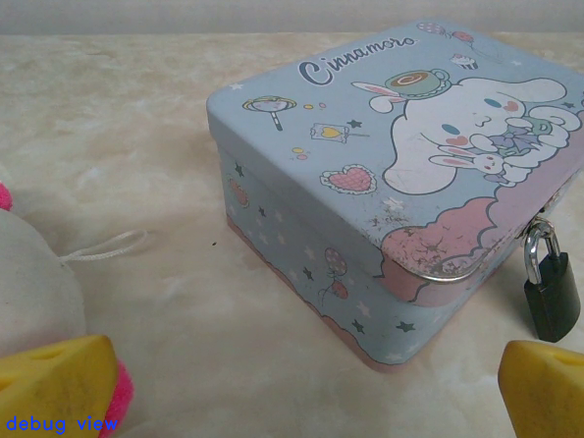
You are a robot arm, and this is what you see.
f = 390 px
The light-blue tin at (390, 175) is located 2.9 inches from the end effector's fingertips.
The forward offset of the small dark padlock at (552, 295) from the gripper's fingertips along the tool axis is 2.6 inches.
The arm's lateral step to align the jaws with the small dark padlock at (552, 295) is 4.2 inches to the right.
